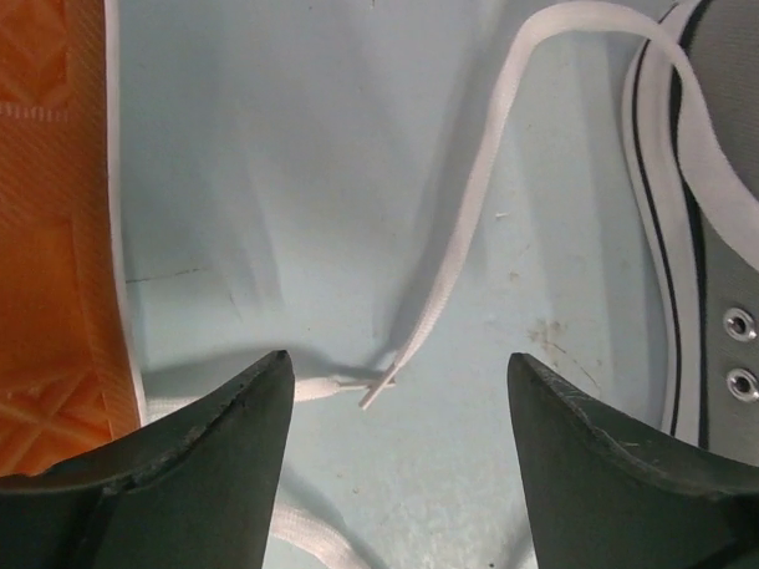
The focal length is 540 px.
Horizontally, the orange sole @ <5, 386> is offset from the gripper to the left.
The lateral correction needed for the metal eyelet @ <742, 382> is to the right.
